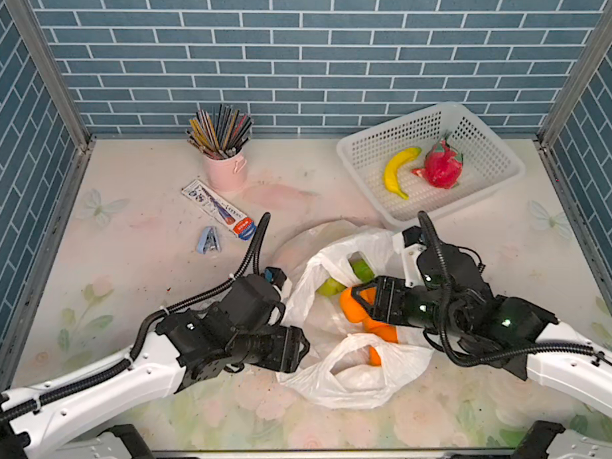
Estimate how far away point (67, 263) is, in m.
1.015
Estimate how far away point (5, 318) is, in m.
0.957
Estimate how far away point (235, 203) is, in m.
1.104
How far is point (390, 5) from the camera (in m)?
0.993
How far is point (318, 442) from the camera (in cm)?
79.6
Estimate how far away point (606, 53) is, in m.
1.050
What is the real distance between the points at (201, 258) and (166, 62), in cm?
44.8
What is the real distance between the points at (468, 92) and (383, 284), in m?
0.658
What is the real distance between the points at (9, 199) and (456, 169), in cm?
92.5
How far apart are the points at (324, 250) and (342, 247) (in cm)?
3.1
